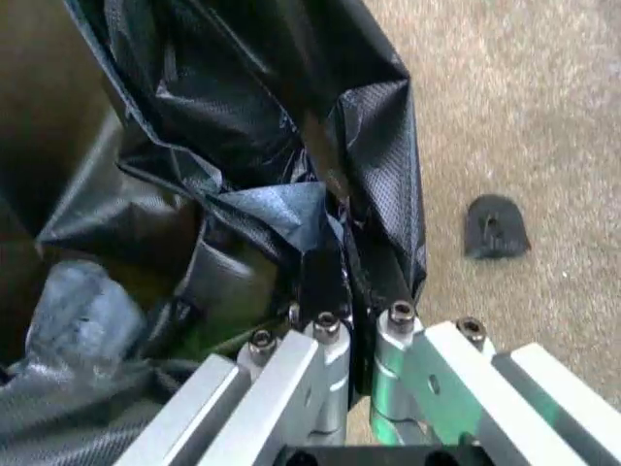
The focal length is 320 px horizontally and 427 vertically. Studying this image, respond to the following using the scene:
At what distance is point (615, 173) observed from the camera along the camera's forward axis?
0.322 m

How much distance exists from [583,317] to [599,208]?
0.089 metres

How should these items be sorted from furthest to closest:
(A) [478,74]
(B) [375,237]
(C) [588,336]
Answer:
1. (A) [478,74]
2. (C) [588,336]
3. (B) [375,237]

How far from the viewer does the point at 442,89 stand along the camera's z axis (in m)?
0.408

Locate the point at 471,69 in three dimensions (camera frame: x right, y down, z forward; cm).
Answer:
(21.2, -15.8, 40.4)

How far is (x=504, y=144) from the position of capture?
0.365 metres

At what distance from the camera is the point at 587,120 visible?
344 millimetres

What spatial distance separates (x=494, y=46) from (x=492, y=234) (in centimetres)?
19.5

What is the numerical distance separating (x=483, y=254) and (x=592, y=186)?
12.0cm

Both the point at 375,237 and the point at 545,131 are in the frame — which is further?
the point at 545,131

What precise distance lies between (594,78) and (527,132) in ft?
0.276

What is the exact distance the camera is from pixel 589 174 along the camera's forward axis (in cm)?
33.0

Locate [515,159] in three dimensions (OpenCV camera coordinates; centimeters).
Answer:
(23.9, -6.3, 35.7)

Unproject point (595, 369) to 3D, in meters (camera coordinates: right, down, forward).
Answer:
(0.262, 0.093, 0.283)

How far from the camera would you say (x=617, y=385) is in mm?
275

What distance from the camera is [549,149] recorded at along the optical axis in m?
0.348

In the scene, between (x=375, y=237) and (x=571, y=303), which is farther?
(x=571, y=303)

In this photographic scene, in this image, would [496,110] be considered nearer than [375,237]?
No

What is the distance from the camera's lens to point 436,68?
0.419m

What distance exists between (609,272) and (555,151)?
10.7 centimetres

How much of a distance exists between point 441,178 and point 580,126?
15.0cm

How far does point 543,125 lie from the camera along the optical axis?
1.170 feet

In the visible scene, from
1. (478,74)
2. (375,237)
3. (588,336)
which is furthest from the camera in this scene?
(478,74)
